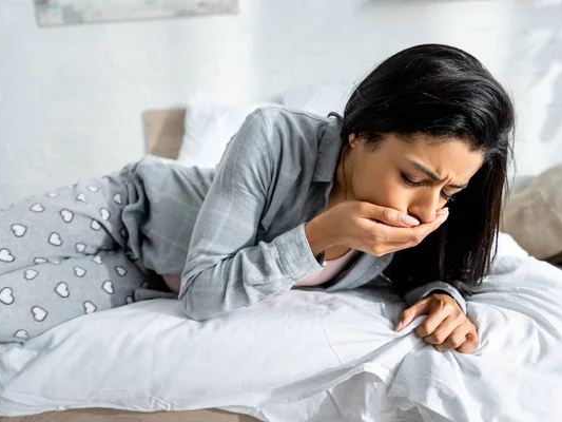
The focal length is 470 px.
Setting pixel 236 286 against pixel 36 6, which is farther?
pixel 36 6

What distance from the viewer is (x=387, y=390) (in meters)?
0.73

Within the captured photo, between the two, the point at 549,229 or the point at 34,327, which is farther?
the point at 549,229

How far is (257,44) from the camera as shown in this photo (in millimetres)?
1897

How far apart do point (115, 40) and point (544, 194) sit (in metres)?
1.76

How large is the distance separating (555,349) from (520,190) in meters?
1.27

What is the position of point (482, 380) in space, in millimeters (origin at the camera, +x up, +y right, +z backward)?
(-251, 299, -697)

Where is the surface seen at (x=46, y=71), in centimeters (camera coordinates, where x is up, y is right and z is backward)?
(60, -101, -208)

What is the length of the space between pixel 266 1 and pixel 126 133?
2.73ft

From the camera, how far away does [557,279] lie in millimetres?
924

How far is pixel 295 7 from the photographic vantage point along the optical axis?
1826 mm

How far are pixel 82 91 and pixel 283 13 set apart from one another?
3.07ft

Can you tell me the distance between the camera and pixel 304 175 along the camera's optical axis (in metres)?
0.82

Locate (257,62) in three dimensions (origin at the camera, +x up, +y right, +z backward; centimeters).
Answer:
(60, -9, -192)

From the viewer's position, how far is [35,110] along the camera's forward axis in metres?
2.14

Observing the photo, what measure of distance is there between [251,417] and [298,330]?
0.17 metres

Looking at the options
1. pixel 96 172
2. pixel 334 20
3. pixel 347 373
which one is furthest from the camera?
pixel 96 172

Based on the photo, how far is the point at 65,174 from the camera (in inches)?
87.3

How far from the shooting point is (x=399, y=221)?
68cm

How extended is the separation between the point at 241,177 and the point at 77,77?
1613 millimetres

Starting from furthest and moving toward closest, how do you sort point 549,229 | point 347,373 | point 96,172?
1. point 96,172
2. point 549,229
3. point 347,373

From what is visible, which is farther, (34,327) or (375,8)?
(375,8)

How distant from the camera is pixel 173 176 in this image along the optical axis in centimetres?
102
